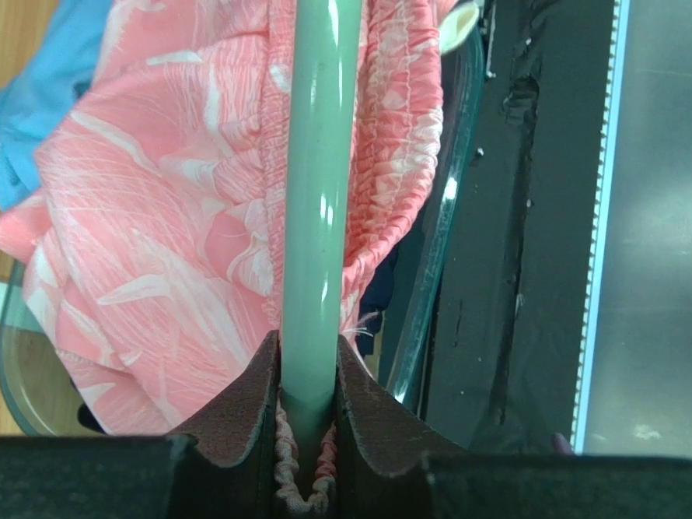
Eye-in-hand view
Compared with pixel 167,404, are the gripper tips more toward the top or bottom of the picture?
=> top
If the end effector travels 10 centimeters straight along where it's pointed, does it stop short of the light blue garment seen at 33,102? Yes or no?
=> yes
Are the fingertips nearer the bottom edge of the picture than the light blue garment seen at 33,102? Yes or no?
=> yes
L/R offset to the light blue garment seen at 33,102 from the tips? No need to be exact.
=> left: 16 centimeters
